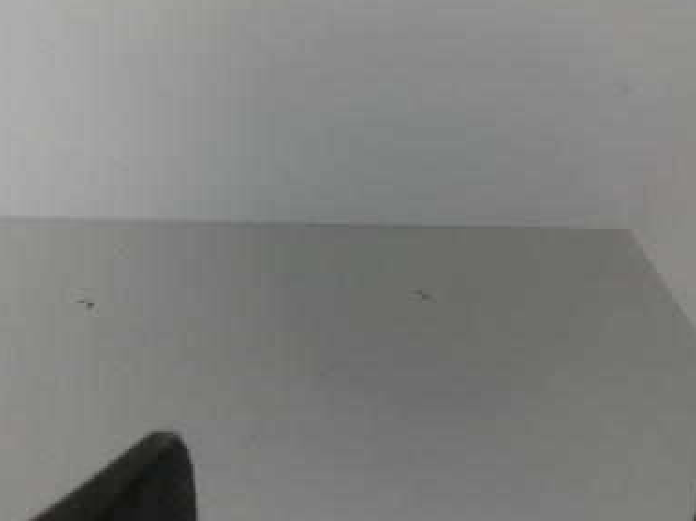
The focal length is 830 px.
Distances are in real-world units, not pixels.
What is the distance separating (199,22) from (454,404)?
34.6cm

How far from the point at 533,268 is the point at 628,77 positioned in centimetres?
16.6

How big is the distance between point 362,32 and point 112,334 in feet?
0.925

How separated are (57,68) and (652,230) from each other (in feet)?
1.586

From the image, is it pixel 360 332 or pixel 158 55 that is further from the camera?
pixel 158 55

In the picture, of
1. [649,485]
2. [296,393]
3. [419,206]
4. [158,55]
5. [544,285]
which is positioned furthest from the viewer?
[419,206]

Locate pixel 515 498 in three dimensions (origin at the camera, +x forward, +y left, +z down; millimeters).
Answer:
(371, -76, 108)

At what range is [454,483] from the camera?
1.252ft

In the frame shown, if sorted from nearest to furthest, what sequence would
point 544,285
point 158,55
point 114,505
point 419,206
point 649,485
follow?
point 114,505
point 649,485
point 544,285
point 158,55
point 419,206

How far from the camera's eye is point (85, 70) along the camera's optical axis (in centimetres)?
63.1

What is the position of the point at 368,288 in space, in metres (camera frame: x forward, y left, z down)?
(0.572, -0.014, 0.020)

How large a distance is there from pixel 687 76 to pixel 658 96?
25 mm

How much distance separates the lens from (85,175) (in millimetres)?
667

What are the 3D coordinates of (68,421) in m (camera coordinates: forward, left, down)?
(0.429, 0.141, 0.081)

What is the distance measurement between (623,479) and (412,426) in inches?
4.16

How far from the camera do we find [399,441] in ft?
1.348

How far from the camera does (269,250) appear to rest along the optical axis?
63.3 centimetres

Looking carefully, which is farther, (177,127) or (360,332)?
(177,127)

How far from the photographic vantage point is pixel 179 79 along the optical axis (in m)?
0.632

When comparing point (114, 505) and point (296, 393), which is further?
point (296, 393)

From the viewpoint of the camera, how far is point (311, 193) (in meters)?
0.671

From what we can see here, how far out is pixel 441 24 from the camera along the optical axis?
2.002ft

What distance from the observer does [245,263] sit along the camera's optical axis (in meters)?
0.611
